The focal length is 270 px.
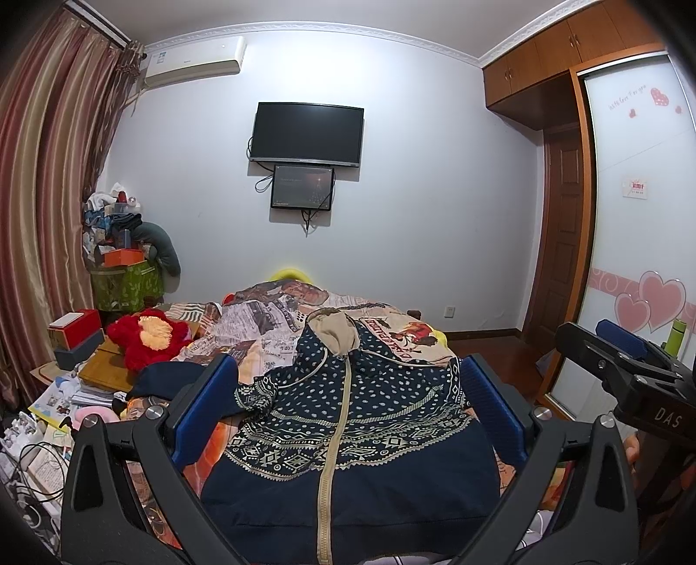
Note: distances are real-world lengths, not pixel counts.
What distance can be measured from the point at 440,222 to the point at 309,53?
5.468ft

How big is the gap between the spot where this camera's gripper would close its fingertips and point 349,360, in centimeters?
54.0

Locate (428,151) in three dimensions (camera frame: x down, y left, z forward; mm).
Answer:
(-951, -593, 1770)

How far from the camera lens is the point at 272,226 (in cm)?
174.5

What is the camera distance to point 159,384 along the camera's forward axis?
432mm

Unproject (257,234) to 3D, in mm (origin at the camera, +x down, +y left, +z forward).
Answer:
(-312, 623, 1740)

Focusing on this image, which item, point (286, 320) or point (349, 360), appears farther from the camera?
point (286, 320)

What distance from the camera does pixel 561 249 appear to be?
5.610ft

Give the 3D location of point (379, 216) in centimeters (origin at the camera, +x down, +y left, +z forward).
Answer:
(-44.5, -21.5, 183.5)

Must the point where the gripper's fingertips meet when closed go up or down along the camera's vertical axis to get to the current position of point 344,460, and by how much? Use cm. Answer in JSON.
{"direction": "down", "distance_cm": 20.5}

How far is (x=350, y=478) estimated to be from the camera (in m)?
0.258

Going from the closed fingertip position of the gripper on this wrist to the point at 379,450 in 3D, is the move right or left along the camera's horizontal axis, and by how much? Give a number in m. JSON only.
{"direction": "right", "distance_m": 0.043}

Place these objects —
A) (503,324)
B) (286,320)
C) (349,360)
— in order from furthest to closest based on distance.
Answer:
(503,324)
(286,320)
(349,360)

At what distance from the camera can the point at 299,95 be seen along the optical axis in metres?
1.541

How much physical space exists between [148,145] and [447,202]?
236.8 cm

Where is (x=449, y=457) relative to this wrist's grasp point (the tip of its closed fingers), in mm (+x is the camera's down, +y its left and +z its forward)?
(197, -131, 143)

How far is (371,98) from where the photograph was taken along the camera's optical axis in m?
1.615

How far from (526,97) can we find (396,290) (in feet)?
6.145

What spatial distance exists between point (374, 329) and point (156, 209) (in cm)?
179.3

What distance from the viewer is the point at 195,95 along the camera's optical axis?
4.616ft

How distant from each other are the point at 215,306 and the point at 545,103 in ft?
8.579

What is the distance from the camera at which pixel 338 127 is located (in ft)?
5.222

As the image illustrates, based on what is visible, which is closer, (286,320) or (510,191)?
(286,320)

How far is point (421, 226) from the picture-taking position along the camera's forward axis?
6.222 ft

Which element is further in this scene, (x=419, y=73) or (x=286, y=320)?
(x=419, y=73)

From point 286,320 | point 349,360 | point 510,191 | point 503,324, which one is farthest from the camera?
point 503,324

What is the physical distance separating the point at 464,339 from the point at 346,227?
4.619ft
